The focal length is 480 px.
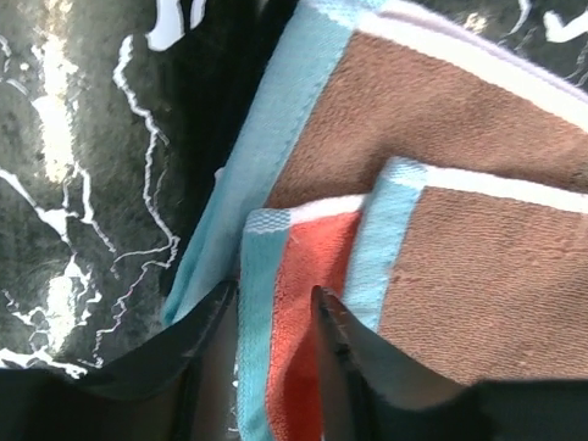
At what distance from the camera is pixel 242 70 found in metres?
0.126

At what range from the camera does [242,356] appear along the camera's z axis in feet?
0.480

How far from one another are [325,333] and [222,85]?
0.070 meters

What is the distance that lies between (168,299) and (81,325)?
0.119 ft

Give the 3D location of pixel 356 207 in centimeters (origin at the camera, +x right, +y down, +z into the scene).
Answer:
(1.9, -0.4, 14.2)

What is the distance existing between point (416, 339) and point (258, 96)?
3.93 inches

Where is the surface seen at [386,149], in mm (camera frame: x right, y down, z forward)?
(26, -20, 135)

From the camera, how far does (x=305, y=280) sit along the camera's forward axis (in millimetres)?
149

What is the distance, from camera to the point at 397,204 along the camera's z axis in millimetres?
141

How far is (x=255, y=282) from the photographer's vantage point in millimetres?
140

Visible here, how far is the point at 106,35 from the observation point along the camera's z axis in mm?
115

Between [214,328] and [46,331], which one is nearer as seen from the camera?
[214,328]

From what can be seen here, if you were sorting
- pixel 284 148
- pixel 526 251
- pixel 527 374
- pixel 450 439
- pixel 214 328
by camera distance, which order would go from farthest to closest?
1. pixel 527 374
2. pixel 526 251
3. pixel 284 148
4. pixel 214 328
5. pixel 450 439

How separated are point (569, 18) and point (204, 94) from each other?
0.344 ft

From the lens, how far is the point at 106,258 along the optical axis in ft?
0.499

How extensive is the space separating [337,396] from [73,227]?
101mm

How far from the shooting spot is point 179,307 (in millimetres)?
151

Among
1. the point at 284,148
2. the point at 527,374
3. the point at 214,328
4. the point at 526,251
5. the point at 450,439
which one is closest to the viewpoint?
the point at 450,439

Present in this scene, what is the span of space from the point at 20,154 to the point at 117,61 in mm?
38

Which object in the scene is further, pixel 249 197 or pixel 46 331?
pixel 46 331

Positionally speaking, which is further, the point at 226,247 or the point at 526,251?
the point at 526,251

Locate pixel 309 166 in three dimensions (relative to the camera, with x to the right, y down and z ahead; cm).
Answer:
(0.4, -1.5, 13.2)

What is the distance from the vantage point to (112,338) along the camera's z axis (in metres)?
0.173
